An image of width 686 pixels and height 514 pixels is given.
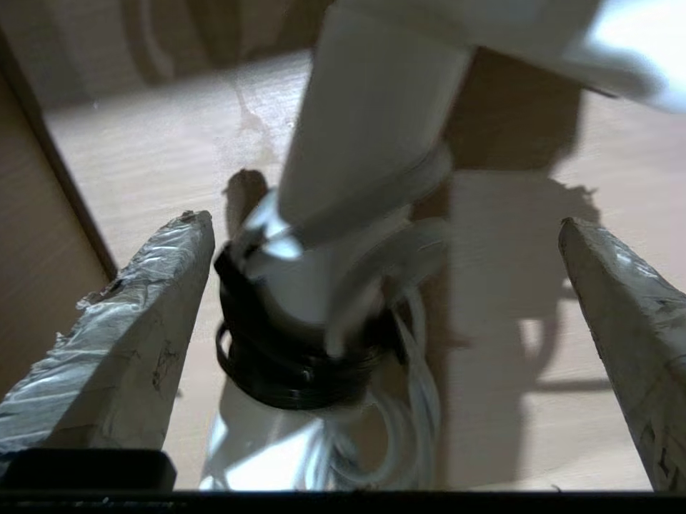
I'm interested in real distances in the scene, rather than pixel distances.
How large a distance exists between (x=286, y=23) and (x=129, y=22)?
4.7cm

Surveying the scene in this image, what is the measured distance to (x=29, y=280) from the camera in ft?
0.48

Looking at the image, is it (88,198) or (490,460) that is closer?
(88,198)

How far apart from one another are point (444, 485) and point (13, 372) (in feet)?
0.63

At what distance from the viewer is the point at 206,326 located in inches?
7.77

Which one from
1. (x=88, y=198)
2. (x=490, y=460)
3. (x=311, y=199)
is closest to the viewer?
(x=311, y=199)

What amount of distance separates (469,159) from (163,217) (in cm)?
11.1

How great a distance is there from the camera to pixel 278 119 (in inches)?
6.10

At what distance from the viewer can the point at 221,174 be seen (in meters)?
0.16

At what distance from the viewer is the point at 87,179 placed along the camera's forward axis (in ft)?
0.53

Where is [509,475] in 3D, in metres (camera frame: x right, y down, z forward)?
(0.083, 0.110, 0.230)

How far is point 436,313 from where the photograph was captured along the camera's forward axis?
0.615ft

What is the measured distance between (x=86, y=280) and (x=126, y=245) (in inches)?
0.73

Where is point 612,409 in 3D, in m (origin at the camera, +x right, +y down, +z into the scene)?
(0.125, 0.071, 0.213)

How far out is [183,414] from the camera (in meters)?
0.22

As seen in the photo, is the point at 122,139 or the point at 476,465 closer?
the point at 122,139

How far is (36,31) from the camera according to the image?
142mm

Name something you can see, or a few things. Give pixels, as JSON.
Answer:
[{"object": "hair dryer", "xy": [364, 142]}, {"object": "bundled cord", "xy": [406, 400]}]
